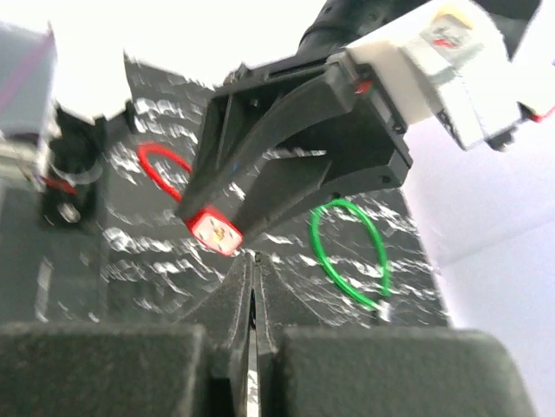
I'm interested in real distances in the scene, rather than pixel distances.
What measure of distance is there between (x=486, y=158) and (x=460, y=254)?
0.21 meters

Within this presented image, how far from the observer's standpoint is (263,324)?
0.08m

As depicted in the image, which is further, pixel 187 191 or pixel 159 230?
pixel 159 230

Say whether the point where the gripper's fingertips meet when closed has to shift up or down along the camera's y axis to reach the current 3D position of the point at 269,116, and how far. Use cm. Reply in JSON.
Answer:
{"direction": "up", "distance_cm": 6.7}

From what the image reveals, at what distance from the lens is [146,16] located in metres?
0.67

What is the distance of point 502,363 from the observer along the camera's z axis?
33 millimetres

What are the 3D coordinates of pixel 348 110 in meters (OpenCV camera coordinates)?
(0.033, -0.046, 0.179)

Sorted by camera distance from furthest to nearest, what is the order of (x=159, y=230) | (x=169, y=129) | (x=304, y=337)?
(x=169, y=129) > (x=159, y=230) > (x=304, y=337)

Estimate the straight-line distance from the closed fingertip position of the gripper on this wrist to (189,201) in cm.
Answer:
8.7

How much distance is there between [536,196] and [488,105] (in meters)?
0.72

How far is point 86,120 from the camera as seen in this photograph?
0.41 metres

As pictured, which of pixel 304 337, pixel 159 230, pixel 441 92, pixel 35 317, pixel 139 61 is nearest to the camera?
pixel 304 337

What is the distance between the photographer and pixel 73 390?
30 mm

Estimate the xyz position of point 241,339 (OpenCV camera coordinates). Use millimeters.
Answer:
(-6, 23, 66)

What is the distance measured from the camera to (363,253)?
775 mm

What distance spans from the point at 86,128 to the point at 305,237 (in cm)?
42.3

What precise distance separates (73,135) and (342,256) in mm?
509

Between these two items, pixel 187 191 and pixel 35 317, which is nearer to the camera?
pixel 187 191

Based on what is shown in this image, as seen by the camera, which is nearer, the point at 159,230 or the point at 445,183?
the point at 159,230

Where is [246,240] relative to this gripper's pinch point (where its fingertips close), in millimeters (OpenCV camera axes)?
(-10, 0, 91)

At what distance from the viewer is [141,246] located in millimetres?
521

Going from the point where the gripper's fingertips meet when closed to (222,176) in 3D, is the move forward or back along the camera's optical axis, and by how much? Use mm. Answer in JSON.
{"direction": "forward", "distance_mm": 62}

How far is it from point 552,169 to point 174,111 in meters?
0.71

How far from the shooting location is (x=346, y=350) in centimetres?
3.3

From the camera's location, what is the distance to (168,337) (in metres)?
0.03

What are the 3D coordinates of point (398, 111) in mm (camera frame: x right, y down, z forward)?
(62, -50, 196)

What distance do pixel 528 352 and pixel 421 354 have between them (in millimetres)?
851
